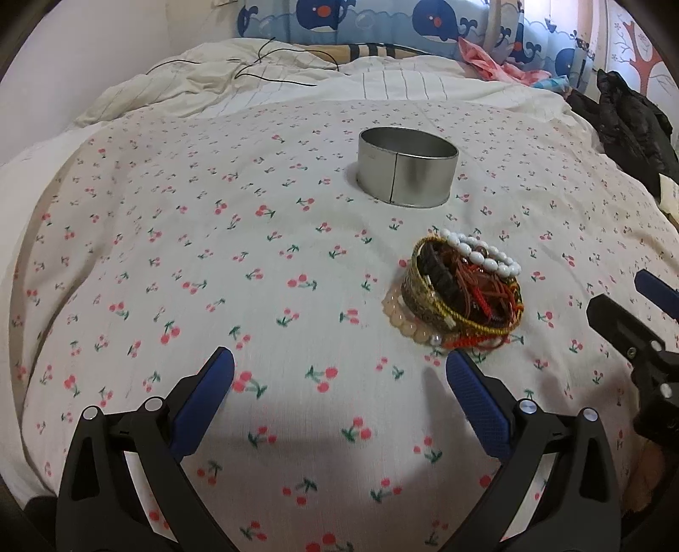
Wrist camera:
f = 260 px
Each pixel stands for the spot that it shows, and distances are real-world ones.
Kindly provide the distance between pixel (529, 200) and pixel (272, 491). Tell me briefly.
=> Straight line: 0.330 m.
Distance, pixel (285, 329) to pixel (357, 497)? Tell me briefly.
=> It's about 0.094 m.
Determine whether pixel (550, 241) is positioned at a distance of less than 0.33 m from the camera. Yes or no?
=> Yes.
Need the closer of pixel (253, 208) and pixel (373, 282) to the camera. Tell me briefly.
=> Pixel (373, 282), I think.
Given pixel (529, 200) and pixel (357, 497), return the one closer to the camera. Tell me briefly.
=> Pixel (357, 497), I think.
